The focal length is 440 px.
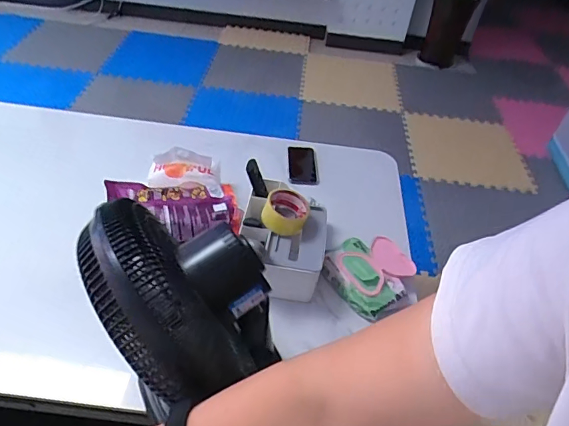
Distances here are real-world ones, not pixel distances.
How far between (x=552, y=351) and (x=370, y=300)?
0.657 metres

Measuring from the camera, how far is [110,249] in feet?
1.402

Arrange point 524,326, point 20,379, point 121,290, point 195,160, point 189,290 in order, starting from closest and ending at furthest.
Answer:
point 524,326, point 121,290, point 189,290, point 20,379, point 195,160

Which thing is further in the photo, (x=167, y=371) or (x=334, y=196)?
(x=334, y=196)

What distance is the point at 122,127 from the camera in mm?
1422

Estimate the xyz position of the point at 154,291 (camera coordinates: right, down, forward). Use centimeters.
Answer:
(-12.2, 7.4, 41.5)

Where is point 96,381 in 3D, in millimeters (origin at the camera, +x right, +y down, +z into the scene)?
(-315, 283, 738)

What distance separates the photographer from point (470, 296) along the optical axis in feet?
0.824

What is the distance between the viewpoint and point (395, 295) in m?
0.879

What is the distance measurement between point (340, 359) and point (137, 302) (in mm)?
197

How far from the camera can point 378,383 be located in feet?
0.980

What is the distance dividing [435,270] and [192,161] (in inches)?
46.10

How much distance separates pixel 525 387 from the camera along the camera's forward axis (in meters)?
0.234

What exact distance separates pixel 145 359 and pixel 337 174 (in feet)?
4.028

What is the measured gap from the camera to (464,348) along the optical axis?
0.245m

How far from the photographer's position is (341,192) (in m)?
1.681

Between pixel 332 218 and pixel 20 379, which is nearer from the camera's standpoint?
pixel 20 379

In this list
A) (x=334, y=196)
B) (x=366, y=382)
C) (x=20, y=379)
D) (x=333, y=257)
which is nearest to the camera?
(x=366, y=382)

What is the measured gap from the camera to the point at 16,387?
2.368ft

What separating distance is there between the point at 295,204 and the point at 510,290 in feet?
2.333

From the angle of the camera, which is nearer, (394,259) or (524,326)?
(524,326)

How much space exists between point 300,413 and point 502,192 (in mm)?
2195

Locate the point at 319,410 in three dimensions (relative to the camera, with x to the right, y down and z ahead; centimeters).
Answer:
(2.5, 14.1, 31.5)
